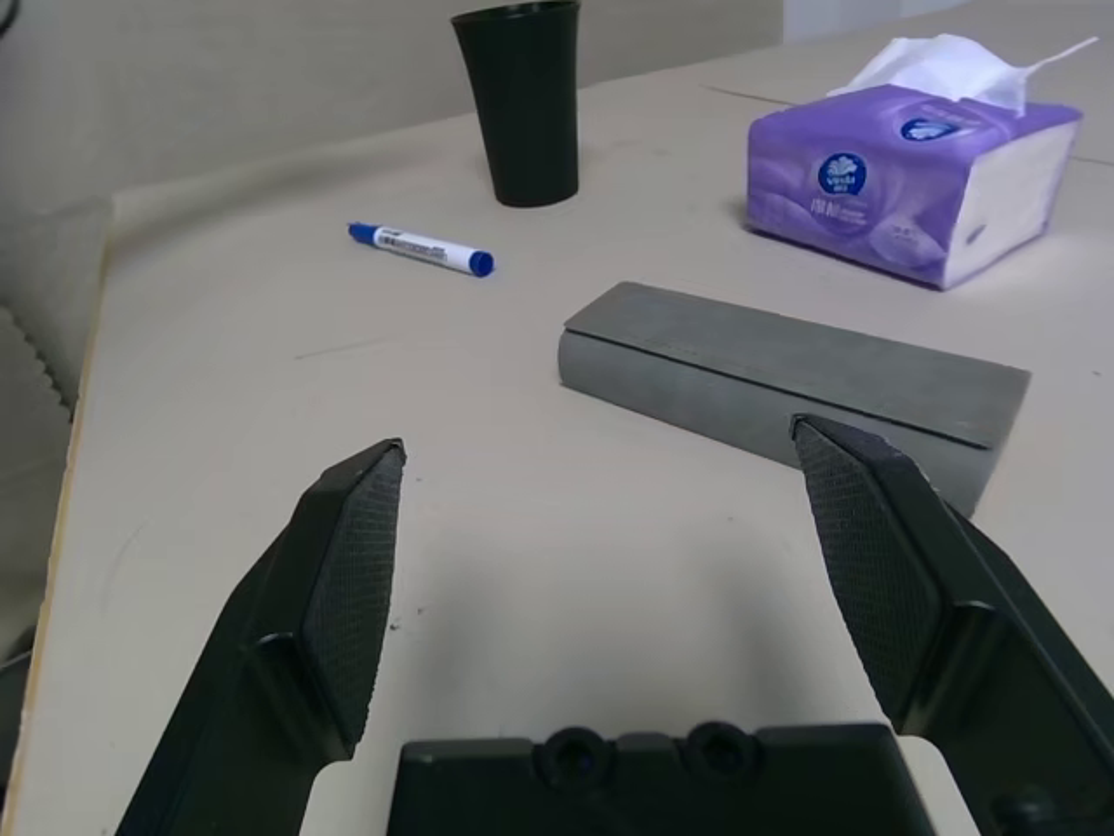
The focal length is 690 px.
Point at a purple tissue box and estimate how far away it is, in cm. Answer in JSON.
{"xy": [911, 183], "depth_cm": 30.1}
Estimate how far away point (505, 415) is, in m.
0.272
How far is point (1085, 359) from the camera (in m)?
0.259
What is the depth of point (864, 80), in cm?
36.3
